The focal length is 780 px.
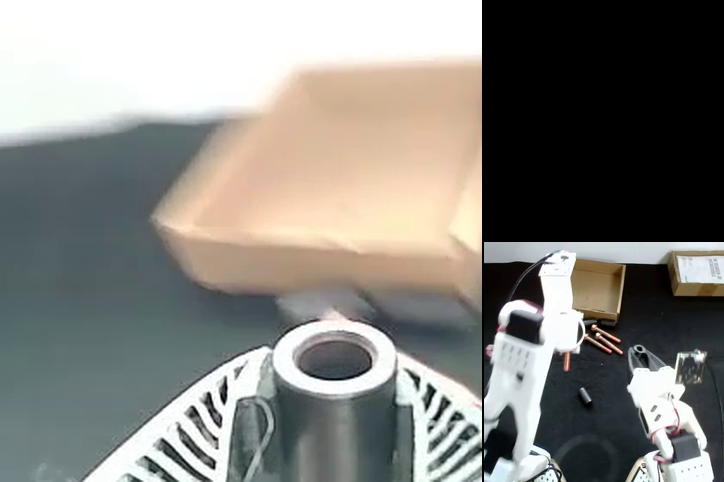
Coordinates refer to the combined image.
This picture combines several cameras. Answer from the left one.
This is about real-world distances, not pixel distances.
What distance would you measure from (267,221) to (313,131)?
0.270 feet

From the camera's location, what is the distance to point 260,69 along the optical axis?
52.8cm

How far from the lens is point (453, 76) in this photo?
448 millimetres

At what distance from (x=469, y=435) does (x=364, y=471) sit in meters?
0.020

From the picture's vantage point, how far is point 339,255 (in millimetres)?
363

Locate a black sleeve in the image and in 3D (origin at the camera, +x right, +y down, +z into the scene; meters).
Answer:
(333, 452), at (0.014, 0.032, 0.119)

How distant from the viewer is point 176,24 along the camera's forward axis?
0.525 metres

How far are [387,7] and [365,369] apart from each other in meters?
0.389

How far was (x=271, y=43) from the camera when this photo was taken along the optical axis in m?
0.514

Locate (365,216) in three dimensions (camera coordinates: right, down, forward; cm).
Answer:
(6.8, -1.4, 42.5)

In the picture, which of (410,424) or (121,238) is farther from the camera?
(121,238)

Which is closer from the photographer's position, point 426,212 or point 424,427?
point 424,427

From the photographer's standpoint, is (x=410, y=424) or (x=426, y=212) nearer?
(x=410, y=424)

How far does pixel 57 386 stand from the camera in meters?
0.419

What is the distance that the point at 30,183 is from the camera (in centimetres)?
60.0

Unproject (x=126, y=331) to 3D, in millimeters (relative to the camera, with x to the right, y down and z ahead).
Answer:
(-61, 49, 433)

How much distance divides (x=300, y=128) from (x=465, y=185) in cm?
12.1

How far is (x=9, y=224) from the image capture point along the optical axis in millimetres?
564
